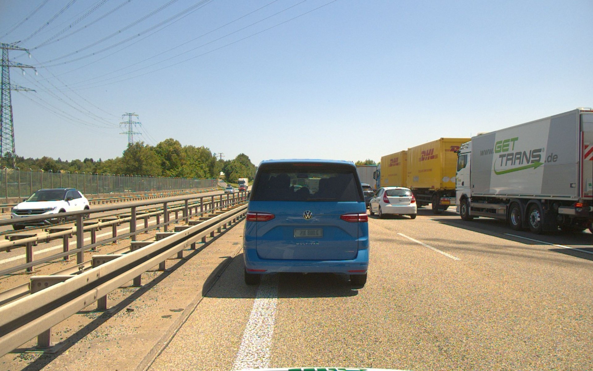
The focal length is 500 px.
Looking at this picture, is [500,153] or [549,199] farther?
[500,153]

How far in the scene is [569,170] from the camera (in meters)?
14.6

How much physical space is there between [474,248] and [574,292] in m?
5.19

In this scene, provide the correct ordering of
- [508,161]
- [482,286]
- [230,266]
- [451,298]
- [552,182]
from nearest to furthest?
[451,298]
[482,286]
[230,266]
[552,182]
[508,161]

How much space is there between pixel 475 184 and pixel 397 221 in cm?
379

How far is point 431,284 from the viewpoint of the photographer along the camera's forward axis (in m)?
7.80

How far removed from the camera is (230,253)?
1060 cm

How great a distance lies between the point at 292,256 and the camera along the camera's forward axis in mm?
7022

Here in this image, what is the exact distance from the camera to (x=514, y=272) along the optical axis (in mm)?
9053

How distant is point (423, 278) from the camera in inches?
326

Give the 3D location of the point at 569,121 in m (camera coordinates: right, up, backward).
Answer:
(7.95, 1.71, -14.78)

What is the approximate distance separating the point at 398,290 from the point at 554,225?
11.0 m

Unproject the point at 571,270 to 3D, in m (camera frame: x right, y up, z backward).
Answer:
(5.01, -1.55, -9.25)

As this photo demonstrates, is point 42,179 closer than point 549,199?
No

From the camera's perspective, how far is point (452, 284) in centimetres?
777

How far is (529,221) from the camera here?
17177mm

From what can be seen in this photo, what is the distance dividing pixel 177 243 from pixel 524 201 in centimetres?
1406

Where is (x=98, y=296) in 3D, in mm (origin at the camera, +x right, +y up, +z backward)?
(-1822, -978, -4482)

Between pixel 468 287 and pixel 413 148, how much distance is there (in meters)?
26.1

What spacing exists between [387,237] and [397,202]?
920cm

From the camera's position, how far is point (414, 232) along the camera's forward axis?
16.8 meters

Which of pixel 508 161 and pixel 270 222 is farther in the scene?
pixel 508 161

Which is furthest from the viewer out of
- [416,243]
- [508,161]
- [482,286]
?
[508,161]
